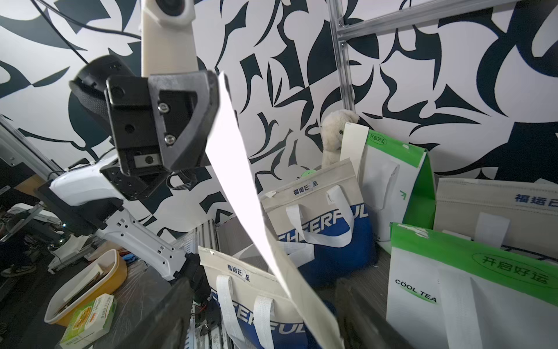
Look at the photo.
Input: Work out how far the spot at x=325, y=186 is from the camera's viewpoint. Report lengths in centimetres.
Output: 39.0 centimetres
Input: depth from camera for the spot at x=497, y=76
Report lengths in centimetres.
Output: 39.4 centimetres
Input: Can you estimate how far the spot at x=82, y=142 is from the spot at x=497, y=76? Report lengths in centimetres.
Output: 104.7 centimetres
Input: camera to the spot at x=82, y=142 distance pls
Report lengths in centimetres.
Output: 59.0 centimetres
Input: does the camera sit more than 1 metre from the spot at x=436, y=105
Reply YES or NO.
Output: NO
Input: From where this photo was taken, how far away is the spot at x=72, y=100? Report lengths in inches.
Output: 21.4 inches
